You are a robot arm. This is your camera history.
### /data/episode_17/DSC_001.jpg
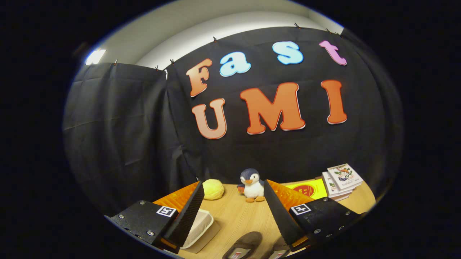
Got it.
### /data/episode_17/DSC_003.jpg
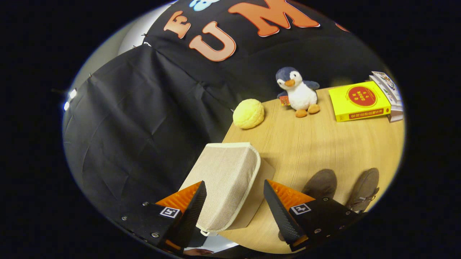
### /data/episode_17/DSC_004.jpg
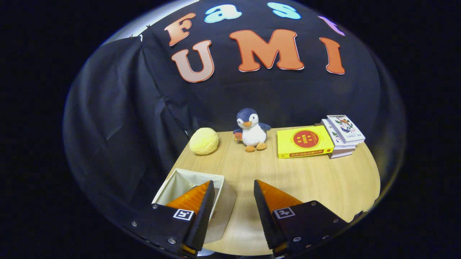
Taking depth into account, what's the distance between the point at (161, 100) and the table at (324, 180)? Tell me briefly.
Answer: I get 115.9 centimeters.
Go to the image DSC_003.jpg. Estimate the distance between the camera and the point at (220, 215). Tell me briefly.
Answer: I'd estimate 19.2 centimeters.
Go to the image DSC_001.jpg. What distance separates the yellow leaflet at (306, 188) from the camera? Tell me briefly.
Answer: I'd say 45.7 centimeters.
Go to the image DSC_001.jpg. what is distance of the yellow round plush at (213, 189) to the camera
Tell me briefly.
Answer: About 60.8 centimeters.
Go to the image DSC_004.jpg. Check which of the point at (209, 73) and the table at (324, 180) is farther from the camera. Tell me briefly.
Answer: The point at (209, 73) is further away.
